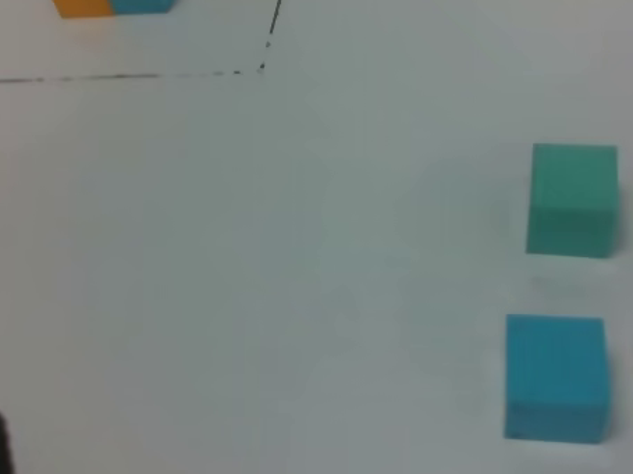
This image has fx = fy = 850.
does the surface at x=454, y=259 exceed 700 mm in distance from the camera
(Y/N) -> N
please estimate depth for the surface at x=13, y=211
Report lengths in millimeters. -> 502 mm
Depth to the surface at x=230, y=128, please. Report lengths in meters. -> 0.519 m
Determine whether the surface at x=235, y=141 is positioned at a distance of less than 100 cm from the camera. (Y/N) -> Y
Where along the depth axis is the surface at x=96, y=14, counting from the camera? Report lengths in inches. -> 23.7 in
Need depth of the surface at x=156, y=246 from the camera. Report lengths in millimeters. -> 471 mm
